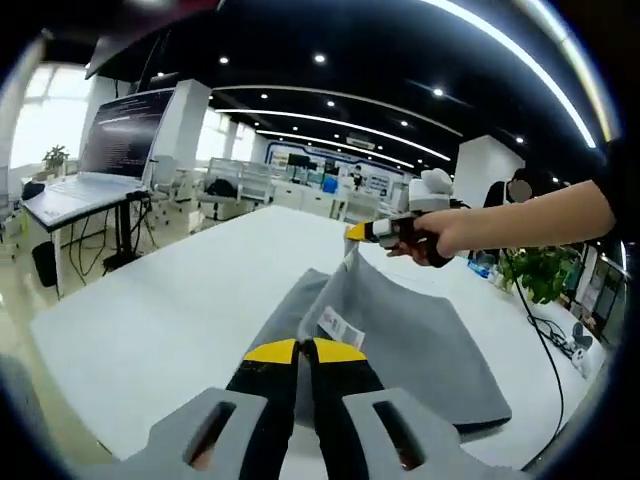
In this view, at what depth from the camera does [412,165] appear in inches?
198.33

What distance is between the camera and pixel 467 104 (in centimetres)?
214.7

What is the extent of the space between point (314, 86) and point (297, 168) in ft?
7.255

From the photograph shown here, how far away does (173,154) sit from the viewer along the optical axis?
121.53 inches

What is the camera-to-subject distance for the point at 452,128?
3.090 meters

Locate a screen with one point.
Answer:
(125, 130)

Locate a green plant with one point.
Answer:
(540, 270)

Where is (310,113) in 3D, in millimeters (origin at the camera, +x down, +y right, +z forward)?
(-3323, -85, 4716)

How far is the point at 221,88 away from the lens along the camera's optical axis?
3476 mm

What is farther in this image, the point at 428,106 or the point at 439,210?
the point at 428,106

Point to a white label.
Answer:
[340,327]

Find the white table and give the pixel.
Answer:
[150,320]

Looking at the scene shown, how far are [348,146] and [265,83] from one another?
2594 mm

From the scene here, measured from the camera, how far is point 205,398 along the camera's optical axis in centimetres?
5.0

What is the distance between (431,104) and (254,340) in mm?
4092

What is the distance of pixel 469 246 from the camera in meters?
0.210

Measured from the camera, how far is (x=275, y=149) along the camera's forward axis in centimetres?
509.2

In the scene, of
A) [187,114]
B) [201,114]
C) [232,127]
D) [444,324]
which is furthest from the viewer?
[232,127]

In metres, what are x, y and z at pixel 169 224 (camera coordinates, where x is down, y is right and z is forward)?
(-0.267, -2.073, 2.530)

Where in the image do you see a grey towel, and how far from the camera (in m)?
(420,340), 0.284 m

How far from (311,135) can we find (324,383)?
5.862 metres

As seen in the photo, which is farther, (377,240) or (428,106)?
(428,106)
